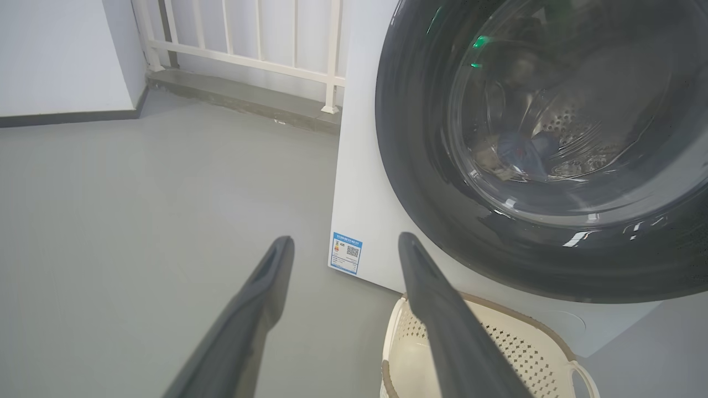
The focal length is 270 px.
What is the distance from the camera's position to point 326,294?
1.900 feet

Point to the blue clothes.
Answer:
(522, 151)

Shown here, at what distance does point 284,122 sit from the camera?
4.125ft

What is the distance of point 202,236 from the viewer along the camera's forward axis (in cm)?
67.1

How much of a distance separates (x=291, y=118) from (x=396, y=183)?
0.933 metres

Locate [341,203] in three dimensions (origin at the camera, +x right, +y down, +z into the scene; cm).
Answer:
(-2.5, 2.0, 50.9)

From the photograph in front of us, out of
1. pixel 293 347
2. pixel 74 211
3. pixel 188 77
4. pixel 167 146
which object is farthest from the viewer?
pixel 188 77

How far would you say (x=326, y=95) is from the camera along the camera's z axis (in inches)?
47.88

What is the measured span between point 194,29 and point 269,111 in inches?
20.07

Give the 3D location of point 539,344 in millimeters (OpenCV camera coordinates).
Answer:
(305, 250, 431)

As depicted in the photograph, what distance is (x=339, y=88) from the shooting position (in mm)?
1151

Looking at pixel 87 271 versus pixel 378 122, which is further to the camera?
pixel 87 271

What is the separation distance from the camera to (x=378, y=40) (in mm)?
339

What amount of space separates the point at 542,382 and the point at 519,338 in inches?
2.99

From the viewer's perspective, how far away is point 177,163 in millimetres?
930

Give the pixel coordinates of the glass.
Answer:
(553, 110)

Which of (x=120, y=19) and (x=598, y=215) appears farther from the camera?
(x=120, y=19)

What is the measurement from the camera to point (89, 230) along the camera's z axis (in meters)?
0.645

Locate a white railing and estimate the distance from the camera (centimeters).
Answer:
(259, 62), 114.3 centimeters

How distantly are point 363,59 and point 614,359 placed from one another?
0.762 meters

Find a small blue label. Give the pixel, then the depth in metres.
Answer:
[345, 252], 0.578 metres
